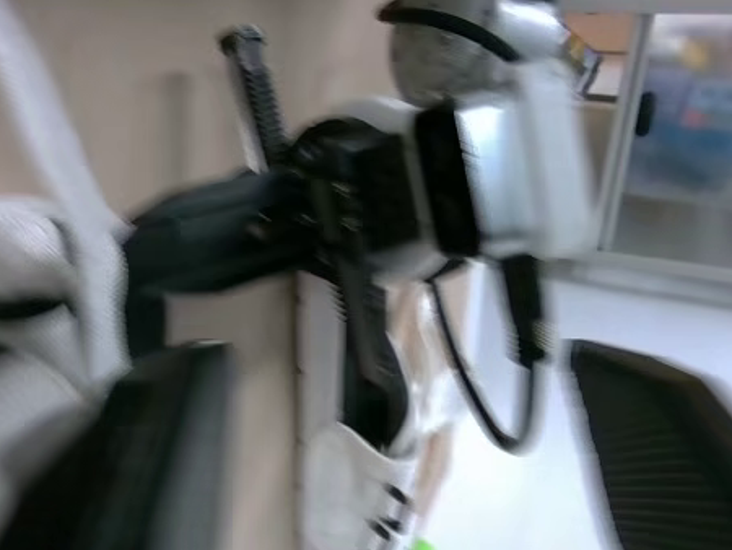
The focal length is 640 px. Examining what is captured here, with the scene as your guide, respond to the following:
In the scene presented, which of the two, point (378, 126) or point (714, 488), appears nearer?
point (714, 488)

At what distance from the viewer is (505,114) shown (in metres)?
0.159

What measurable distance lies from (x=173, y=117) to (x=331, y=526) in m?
0.277

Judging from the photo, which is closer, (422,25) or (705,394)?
(705,394)

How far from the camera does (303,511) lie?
0.410 meters

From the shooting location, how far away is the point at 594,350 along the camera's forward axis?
103 mm

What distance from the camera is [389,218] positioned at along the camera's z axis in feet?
0.618

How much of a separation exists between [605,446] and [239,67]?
0.170 m

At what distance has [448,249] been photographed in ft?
0.610

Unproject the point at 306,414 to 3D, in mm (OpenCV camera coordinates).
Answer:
(-36, 82, 372)

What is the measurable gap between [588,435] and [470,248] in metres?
0.083

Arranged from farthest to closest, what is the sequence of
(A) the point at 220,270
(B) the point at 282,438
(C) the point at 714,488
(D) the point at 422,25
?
1. (B) the point at 282,438
2. (D) the point at 422,25
3. (A) the point at 220,270
4. (C) the point at 714,488

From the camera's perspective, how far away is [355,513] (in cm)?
38.5

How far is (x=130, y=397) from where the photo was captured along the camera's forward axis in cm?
7.2

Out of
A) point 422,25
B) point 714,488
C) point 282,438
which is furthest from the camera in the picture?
point 282,438

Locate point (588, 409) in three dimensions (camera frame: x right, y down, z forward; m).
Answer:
(0.034, 0.021, 0.099)

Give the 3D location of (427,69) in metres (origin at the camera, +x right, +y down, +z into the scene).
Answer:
(0.025, -0.086, 0.269)

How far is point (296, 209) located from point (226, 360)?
0.327 ft

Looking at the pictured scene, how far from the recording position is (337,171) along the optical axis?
182mm

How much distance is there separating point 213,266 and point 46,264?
6.6cm

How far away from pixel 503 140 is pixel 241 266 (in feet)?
0.264

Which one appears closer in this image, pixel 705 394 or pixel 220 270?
pixel 705 394

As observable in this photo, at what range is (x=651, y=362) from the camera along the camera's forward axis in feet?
0.300
